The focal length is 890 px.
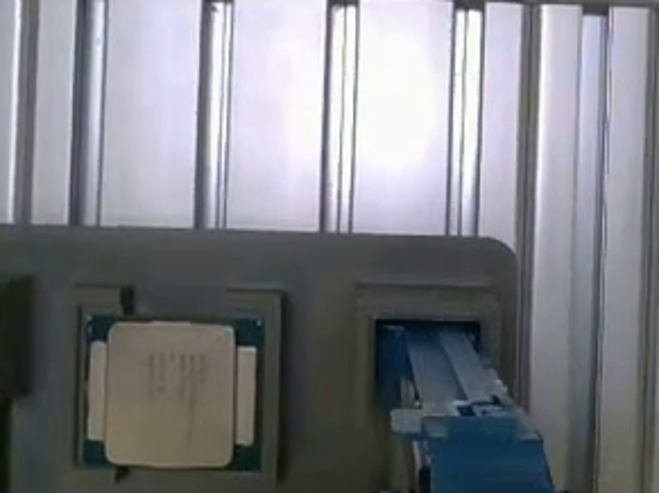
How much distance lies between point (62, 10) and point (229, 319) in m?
0.113

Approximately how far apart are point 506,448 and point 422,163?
17.0cm

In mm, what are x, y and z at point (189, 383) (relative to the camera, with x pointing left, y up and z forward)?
(40, -39, 264)

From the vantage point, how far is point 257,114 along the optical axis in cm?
28.2

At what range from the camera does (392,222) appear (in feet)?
0.923

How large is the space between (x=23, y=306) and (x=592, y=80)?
18.7 cm

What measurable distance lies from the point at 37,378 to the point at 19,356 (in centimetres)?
1.2

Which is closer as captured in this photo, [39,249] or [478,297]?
[478,297]

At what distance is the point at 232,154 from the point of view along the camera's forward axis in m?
0.284

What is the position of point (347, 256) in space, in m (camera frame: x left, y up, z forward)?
(-0.006, -0.003, 0.273)

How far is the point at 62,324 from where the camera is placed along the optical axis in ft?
0.909

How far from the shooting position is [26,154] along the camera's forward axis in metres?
0.289

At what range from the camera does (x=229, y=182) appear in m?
0.284

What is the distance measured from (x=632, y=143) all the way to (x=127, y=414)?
174 mm

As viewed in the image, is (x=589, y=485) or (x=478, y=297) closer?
(x=478, y=297)

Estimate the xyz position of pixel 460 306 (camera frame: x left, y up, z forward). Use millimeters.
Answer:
(-37, -16, 248)

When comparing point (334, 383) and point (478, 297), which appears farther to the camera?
point (334, 383)

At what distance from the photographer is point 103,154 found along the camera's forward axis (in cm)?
28.6

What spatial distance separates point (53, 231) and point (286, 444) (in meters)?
0.096

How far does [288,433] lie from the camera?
0.277 m

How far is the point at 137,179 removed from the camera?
0.286 m
